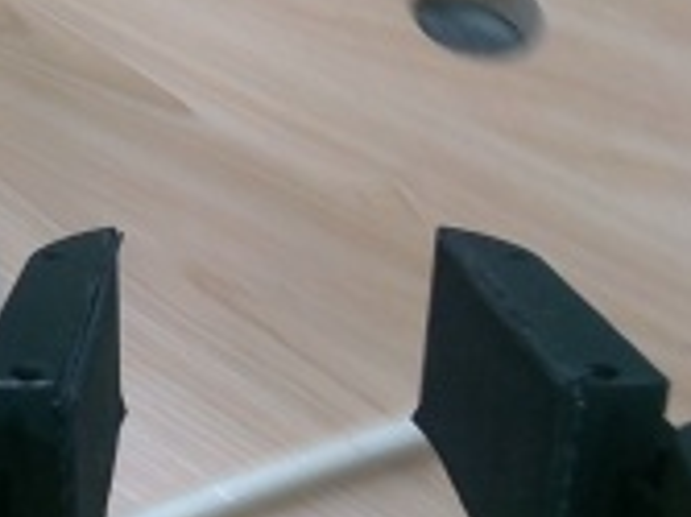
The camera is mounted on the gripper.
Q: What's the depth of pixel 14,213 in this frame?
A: 271 mm
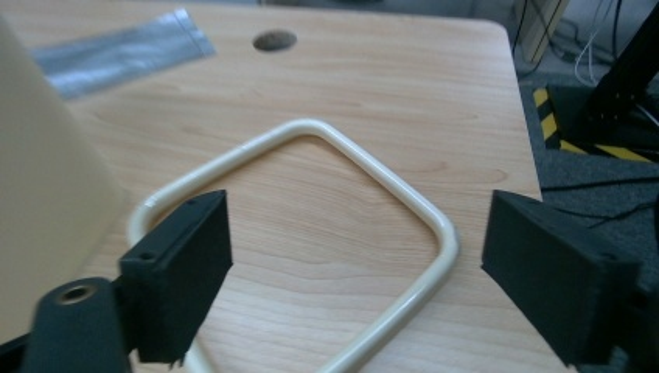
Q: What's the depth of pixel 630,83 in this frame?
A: 1008 mm
